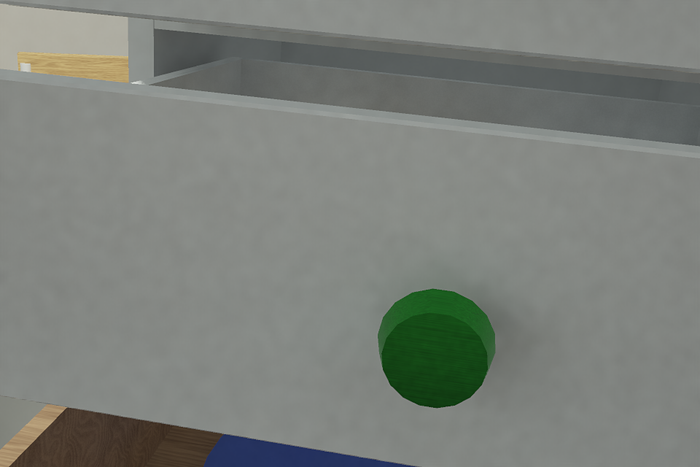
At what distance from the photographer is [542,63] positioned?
0.328 m

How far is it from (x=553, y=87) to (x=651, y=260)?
425 millimetres

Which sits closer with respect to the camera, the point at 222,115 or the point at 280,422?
the point at 222,115

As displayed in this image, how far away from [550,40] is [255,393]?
0.126 metres

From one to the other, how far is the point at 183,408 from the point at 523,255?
0.107 metres

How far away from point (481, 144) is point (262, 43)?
39.9 cm

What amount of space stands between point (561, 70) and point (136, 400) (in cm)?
45.9

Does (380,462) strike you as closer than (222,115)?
No

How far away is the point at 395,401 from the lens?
7.89 inches

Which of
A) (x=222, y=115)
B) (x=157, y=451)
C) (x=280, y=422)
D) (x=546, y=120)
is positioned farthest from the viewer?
(x=546, y=120)

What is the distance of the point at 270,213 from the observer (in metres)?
0.189

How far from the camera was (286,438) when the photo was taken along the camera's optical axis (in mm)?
210

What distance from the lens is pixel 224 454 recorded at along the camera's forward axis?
0.363 metres

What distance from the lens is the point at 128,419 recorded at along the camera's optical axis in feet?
1.117

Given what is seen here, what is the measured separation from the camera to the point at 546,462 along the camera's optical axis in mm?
199

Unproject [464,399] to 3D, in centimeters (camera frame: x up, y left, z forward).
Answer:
(-3.8, -2.6, 16.6)

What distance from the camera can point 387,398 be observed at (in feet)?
0.658

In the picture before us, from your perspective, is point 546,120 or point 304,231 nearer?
point 304,231

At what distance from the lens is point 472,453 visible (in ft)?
0.661

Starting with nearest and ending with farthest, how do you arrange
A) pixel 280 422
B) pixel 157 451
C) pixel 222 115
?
pixel 222 115 < pixel 280 422 < pixel 157 451

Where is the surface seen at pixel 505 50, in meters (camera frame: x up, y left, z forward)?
(0.049, -0.042, 0.194)

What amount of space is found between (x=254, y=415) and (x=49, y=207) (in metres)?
0.081

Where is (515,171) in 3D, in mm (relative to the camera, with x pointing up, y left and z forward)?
(15, -40, 176)
